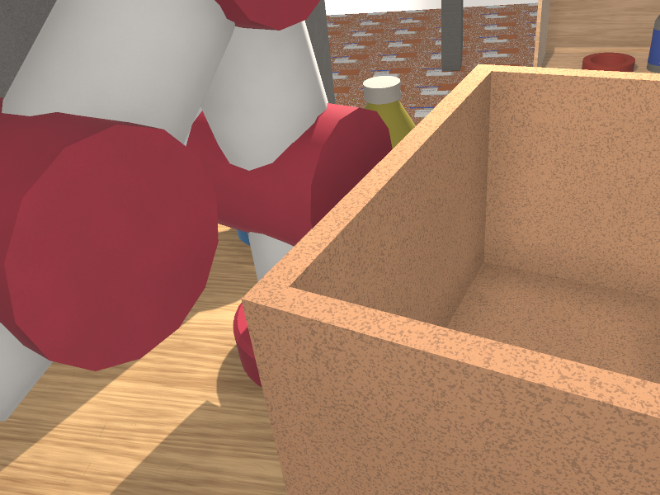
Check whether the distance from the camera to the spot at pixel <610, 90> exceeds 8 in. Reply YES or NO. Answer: YES
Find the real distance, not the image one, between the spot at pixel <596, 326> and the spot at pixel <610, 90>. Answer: 6.6 in
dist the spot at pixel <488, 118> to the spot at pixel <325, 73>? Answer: 95.5 in
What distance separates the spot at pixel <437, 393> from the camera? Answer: 8.4 in
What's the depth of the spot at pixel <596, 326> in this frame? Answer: 17.5 in
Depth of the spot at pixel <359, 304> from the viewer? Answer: 12.2 in
